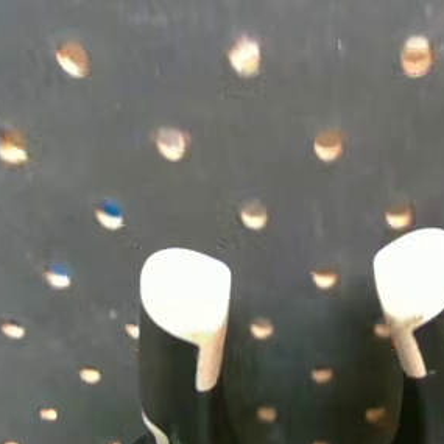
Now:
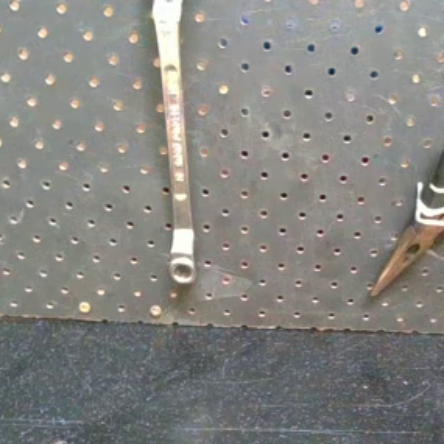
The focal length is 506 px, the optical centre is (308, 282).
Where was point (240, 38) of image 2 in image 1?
out of view
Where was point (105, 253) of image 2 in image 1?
out of view
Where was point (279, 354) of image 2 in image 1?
out of view
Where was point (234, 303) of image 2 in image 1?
out of view
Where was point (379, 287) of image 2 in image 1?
out of view
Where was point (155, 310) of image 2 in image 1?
out of view
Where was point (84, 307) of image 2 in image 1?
out of view
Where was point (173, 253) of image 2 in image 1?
out of view
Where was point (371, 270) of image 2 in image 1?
out of view
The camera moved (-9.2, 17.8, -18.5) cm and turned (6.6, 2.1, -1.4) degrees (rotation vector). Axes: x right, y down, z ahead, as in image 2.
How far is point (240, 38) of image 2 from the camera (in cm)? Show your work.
Match in image 1: out of view, so can't triangulate
Estimated depth ≈ 29.5 cm
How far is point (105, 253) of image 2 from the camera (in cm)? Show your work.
Match in image 1: out of view, so can't triangulate
Estimated depth ≈ 35.6 cm
